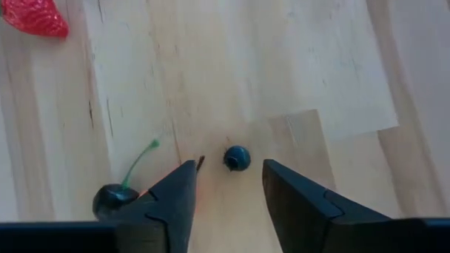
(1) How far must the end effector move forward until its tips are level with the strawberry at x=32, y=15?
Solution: 0.063 meters ahead.
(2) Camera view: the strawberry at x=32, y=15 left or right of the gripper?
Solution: For the strawberry at x=32, y=15, it's left.
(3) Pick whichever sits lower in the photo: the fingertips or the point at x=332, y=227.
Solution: The point at x=332, y=227 is lower in the photo.
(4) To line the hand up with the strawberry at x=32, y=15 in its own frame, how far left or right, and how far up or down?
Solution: Go 0.118 meters to the left and 0.071 meters up.
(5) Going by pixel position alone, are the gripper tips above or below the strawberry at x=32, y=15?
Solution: The gripper tips appear below the strawberry at x=32, y=15 in the 2D image.
